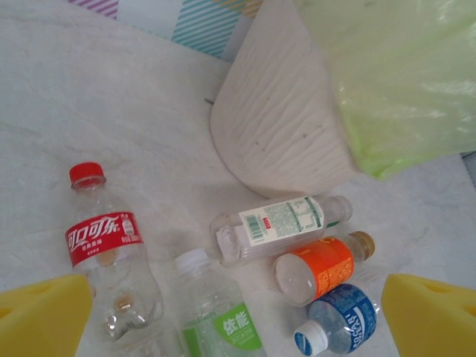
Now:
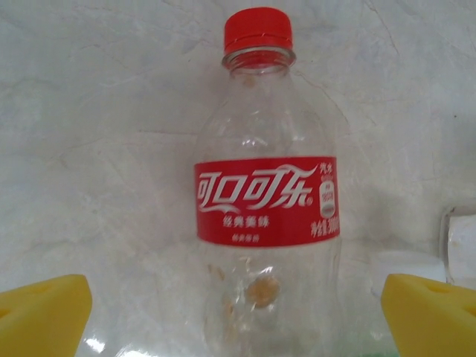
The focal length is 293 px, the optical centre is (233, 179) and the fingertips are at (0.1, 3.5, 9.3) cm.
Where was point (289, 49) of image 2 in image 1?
[102, 175]
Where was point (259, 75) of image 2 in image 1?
[91, 190]
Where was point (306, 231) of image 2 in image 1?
[119, 240]
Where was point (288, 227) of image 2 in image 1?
[110, 241]
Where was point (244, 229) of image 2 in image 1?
[91, 248]
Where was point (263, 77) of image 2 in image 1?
[93, 190]
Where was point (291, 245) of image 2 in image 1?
[113, 247]
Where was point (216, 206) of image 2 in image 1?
[77, 244]
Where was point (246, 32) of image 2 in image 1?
[79, 173]
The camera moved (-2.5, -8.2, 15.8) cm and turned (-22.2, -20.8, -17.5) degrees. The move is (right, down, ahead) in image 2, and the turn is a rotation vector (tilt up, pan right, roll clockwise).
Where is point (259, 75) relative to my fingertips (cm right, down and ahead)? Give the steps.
Same point in image 1: (91, 190)
Lens distortion: small, but the shift is too small to rely on once the turn is undone
Estimated depth ≈ 12.3 cm
Right of the camera = (x - centre x) * depth / focal length = (259 - 233) * 12.3 / 293 = 1.1 cm
Down from the camera = (y - centre y) * depth / focal length = (75 - 179) * 12.3 / 293 = -4.4 cm
From the fingertips = (right, down, depth) - fingertips = (1.1, -4.4, 12.3) - (0.1, 3.5, 9.3) = (1.0, -7.9, 3.0) cm
Would the fingertips close on that exact spot? no
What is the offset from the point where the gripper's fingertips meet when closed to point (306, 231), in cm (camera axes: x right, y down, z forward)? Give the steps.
Same point in image 1: (119, 240)
Lens distortion: small
Corrected for the turn = (119, 240) rotated by (22.2, 20.8, 17.5) degrees = (235, 106)
Disparity in y = 106 - 231 = -125 px
Pixels from centre = 106 - 179 = -73 px
Depth = (focal length * move down - pixels from centre * move ahead) / disparity = (293 * (-8.2) - (-73) * 15.8) / (-125) = (-2402.6 - (-1153.4)) / (-125) = -1249.2 / (-125) = 10.0 cm
Right of the camera = (x - centre x) * depth / focal length = (306 - 233) * 10.0 / 293 = 2.5 cm
Down from the camera = (y - centre y) * depth / focal length = (231 - 179) * 10.0 / 293 = 1.8 cm
From the fingertips = (right, down, depth) - fingertips = (2.5, 1.8, 10.0) - (0.1, 3.5, 9.3) = (2.4, -1.7, 0.7) cm
Would the fingertips close on that exact spot? maybe
